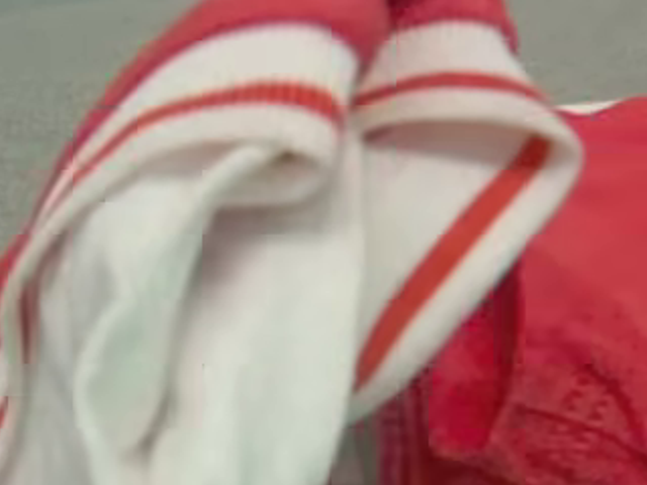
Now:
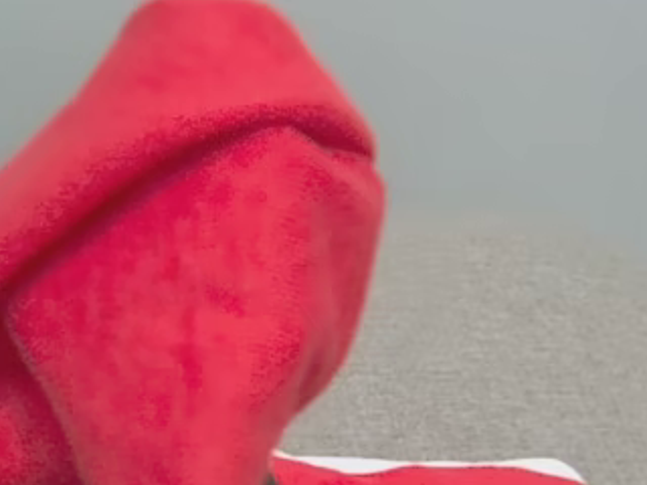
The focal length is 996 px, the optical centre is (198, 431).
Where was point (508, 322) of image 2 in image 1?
out of view
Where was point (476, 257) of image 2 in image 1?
out of view
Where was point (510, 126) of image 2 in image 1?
out of view
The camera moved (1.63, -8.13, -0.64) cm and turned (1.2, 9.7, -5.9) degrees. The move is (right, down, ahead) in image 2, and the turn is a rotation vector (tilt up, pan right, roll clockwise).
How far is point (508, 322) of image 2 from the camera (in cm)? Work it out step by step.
Same point in image 1: out of view, so can't triangulate
Depth by eye ≈ 37.3 cm
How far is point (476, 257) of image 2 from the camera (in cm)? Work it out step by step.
Same point in image 1: out of view, so can't triangulate
Depth by eye ≈ 40.4 cm
